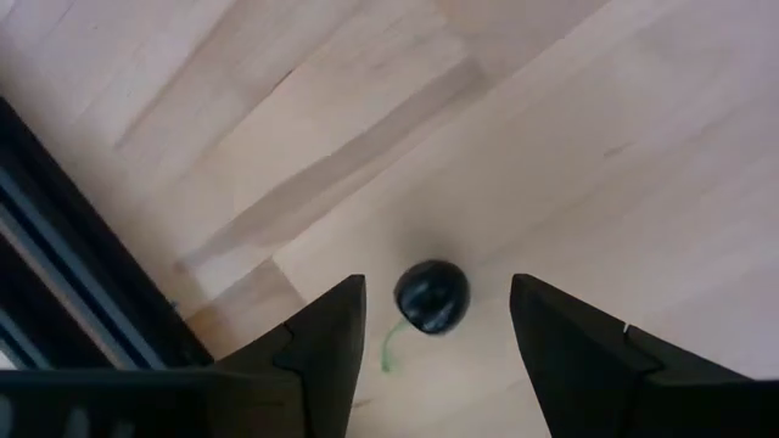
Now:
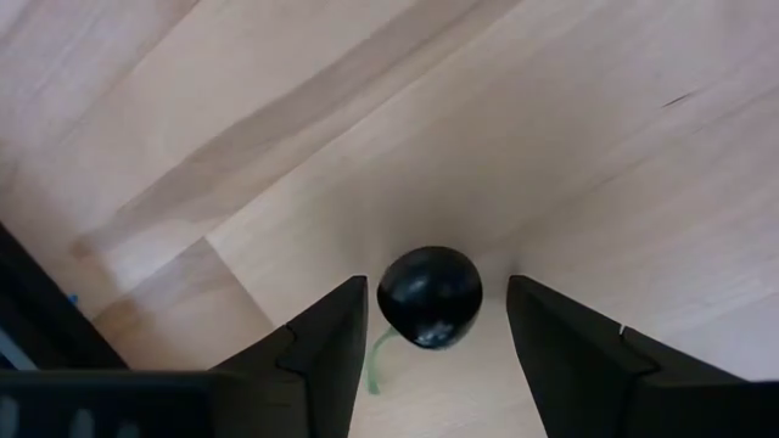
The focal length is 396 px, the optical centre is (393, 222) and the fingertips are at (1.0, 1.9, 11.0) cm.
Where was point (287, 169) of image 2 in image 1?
[335, 203]
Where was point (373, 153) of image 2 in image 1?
[397, 191]
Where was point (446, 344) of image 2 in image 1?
[444, 330]
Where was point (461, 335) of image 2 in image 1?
[456, 323]
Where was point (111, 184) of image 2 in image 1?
[204, 219]
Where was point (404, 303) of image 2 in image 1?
[412, 300]
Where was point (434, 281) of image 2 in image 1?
[434, 283]
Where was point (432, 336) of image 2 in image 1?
[434, 324]
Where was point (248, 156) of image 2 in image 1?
[305, 196]
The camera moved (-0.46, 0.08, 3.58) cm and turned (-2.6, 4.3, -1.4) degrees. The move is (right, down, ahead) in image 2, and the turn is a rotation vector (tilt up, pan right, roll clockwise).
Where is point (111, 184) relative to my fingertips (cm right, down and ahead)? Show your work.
Match in image 1: (204, 219)
Lens distortion: small
With the camera's turn undone = (204, 219) rotated by (2.6, -4.3, 1.4) degrees = (166, 195)
Shift in x = 166 - 111 = 55 px
Pixels from centre = 166 - 393 = -227 px
Depth = (focal length · move right - pixels from centre · move ahead) / shift = (396 · (-0.46) - (-227) · 3.58) / 55 = (-182.16 - (-812.66)) / 55 = 630.5 / 55 = 11.5 cm
Right of the camera = (x - centre x) · depth / focal length = (111 - 393) · 11.5 / 396 = -8.2 cm
Down from the camera = (y - centre y) · depth / focal length = (184 - 222) · 11.5 / 396 = -1.1 cm
From the fingertips = (right, down, depth) - fingertips = (-8.2, -1.1, 11.5) - (1.0, 1.9, 11.0) = (-9.2, -3.0, 0.5) cm
Would closing now pinch that exact spot? no
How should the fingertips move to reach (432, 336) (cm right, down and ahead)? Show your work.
Match in image 1: (434, 324)
Lens distortion: small
With the camera's turn undone = (434, 324) rotated by (2.6, -4.3, 1.4) degrees = (402, 305)
Shift in y = 305 - 336 = -31 px
Pixels from centre = 305 - 222 = 83 px
Depth = (focal length · move down - pixels from centre · move ahead) / shift = (396 · 0.08 - 83 · 3.58) / (-31) = (31.68 - 297.14) / (-31) = -265.46 / (-31) = 8.6 cm
Right of the camera = (x - centre x) · depth / focal length = (432 - 393) · 8.6 / 396 = 0.8 cm
Down from the camera = (y - centre y) · depth / focal length = (336 - 222) · 8.6 / 396 = 2.5 cm
From the fingertips = (right, down, depth) - fingertips = (0.8, 2.5, 8.6) - (1.0, 1.9, 11.0) = (-0.2, 0.6, -2.4) cm
Would closing now pinch that exact spot? yes
